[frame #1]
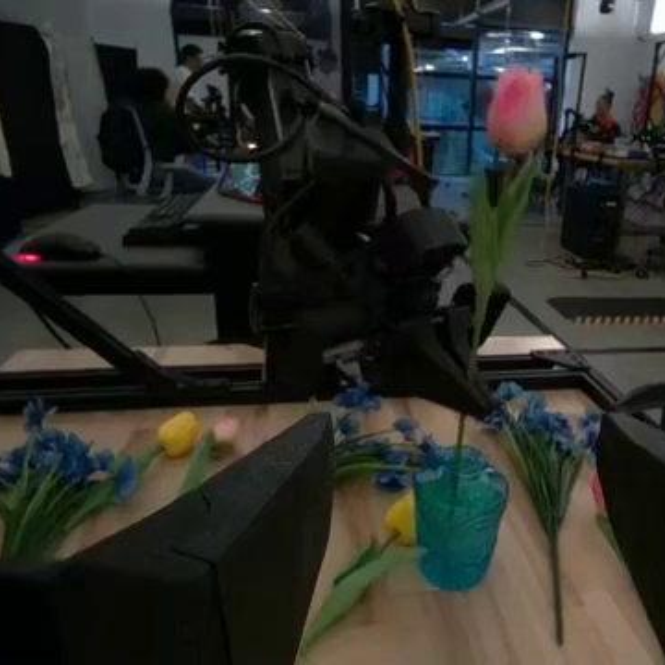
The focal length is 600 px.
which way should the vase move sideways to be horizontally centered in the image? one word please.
left
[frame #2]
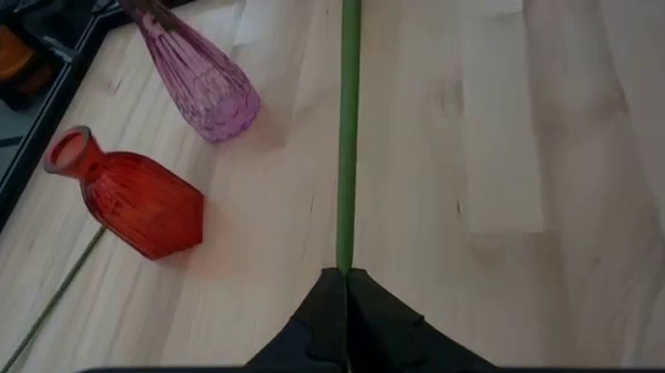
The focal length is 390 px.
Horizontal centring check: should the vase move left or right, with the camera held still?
right
